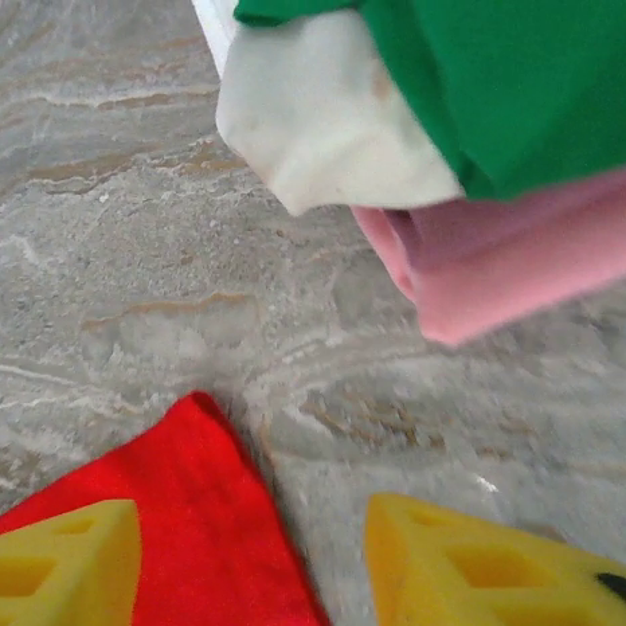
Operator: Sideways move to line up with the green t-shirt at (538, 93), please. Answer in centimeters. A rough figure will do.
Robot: Estimate: 4 centimeters right.
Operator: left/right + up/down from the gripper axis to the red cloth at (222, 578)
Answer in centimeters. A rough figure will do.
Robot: Go 1 centimeter left and 7 centimeters down.
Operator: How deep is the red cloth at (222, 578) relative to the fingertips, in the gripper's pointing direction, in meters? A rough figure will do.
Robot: 0.05 meters from the fingertips.
